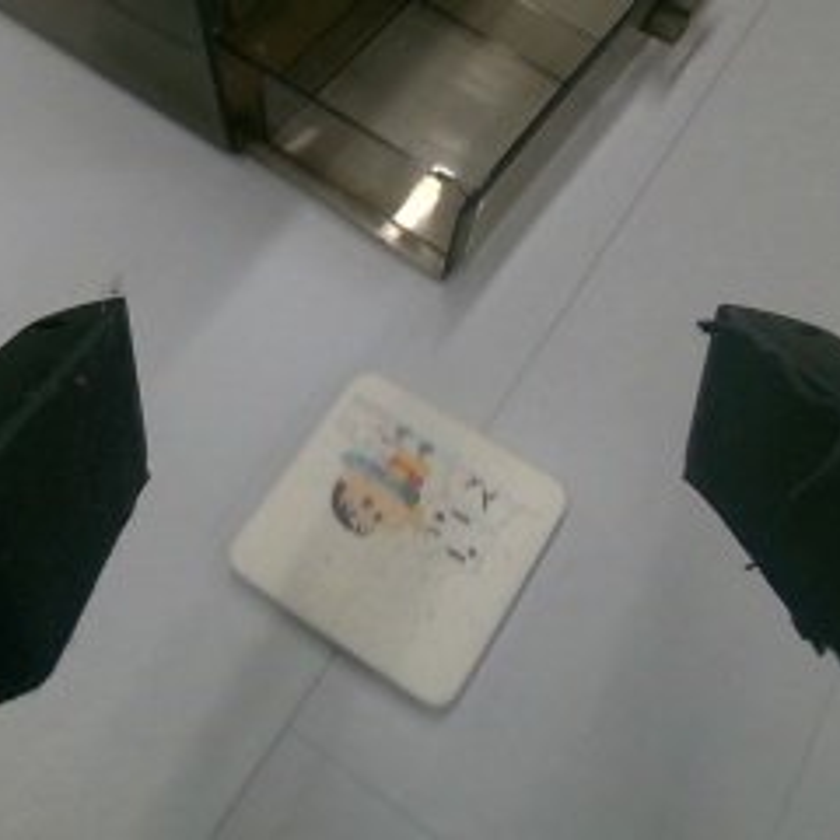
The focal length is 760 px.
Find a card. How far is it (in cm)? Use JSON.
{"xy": [400, 533], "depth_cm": 16.8}
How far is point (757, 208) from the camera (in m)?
0.21
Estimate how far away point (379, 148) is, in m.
0.19
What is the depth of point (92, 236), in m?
0.20
